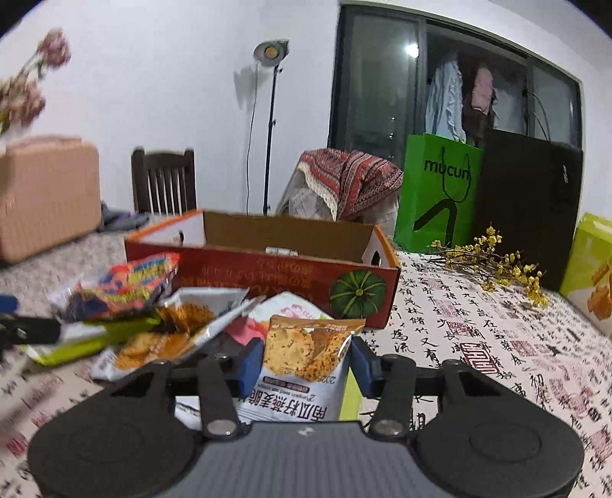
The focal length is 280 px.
* **dist the upright pumpkin-seed oat crisp packet @ <302, 353> to the open red cardboard box @ <268, 273>:** 166 millimeters.
* **d(pixel <465, 323>, pixel <126, 335>):** 383 millimeters.
* **camera-to-pixel <126, 335> distance:** 215 millimeters.
